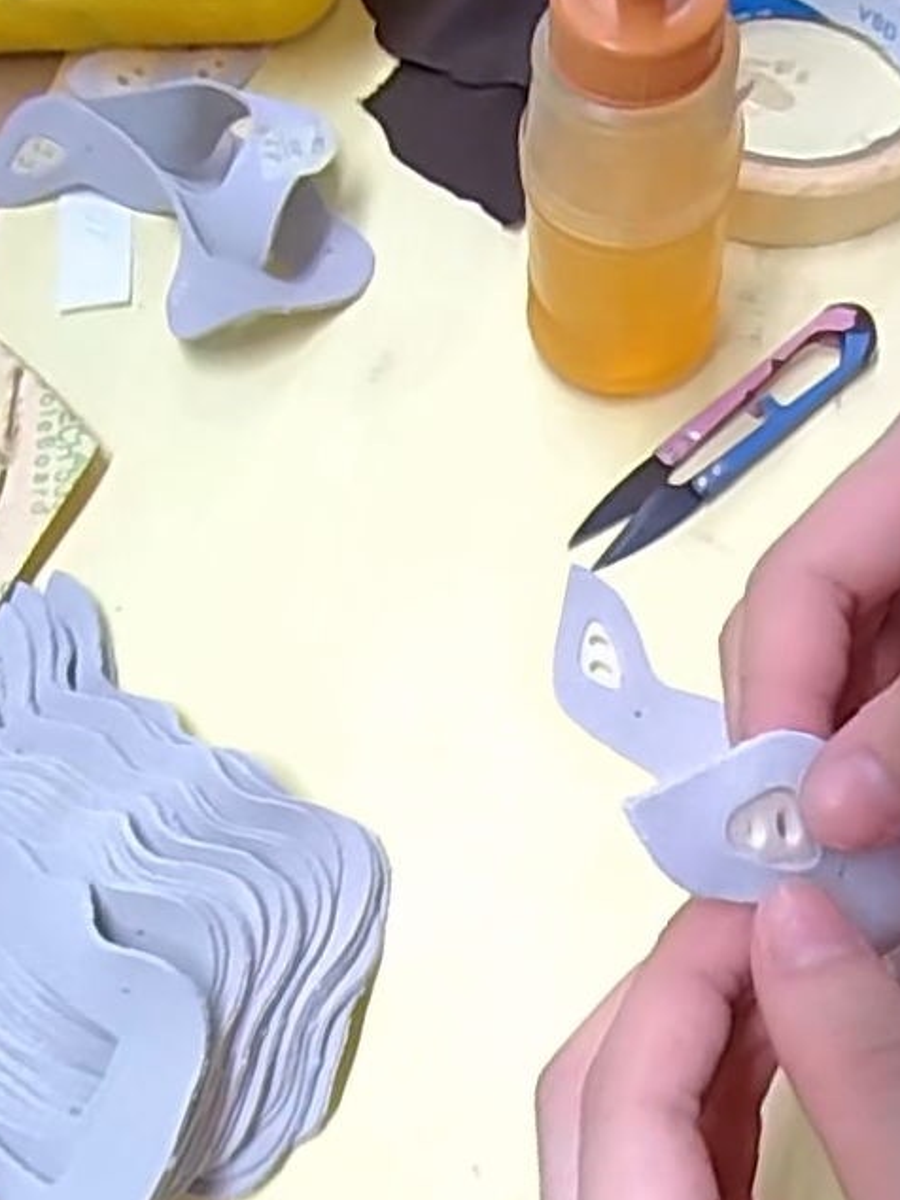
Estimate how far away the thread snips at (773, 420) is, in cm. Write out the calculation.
Edges: (570, 550), (863, 305)
Real span ≈ 10.1 cm
Apparent span = √((863 − 570)² + (550 − 305)²) = 382 px
Focal length ≈ 1170 px
Distance = focal length × real span / apparent span = 1170 × 10.1 / 382 = 30.9 cm
